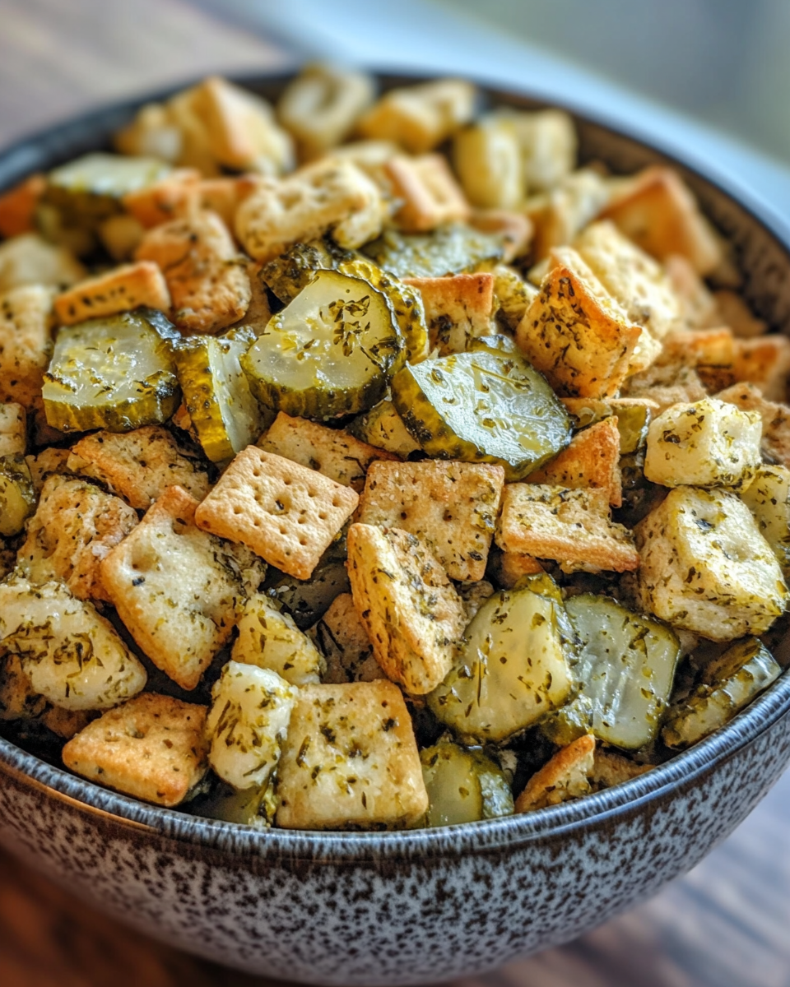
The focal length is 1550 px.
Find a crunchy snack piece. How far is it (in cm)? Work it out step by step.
Pixel: (177, 587)
Opposite edges: (164, 490), (194, 686)
Apparent size = √((194 - 164)² + (686 - 490)²) = 198 px
Physical size ≈ 3.3 cm
Depth = focal length × physical size / apparent size = 1550 × 3.3 / 198 = 25.8 cm
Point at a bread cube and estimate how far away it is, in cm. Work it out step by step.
Pixel: (350, 760)
Opposite edges: (340, 827), (361, 683)
Apparent size = √((361 - 340)² + (827 - 683)²) = 146 px
Physical size ≈ 2.3 cm
Depth = focal length × physical size / apparent size = 1550 × 2.3 / 146 = 24.4 cm
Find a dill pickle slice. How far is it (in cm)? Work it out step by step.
Pixel: (482, 410)
Opposite edges: (393, 386), (569, 433)
Apparent size = √((569 - 393)² + (433 - 386)²) = 182 px
Physical size ≈ 3.2 cm
Depth = focal length × physical size / apparent size = 1550 × 3.2 / 182 = 27.3 cm
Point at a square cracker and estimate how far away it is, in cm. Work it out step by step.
Pixel: (277, 510)
Opposite edges: (211, 493), (341, 526)
Apparent size = √((341 - 211)² + (526 - 493)²) = 134 px
Physical size ≈ 2.3 cm
Depth = focal length × physical size / apparent size = 1550 × 2.3 / 134 = 26.6 cm
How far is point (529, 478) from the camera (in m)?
0.275
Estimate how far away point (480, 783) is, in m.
0.249
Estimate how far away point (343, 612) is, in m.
0.265
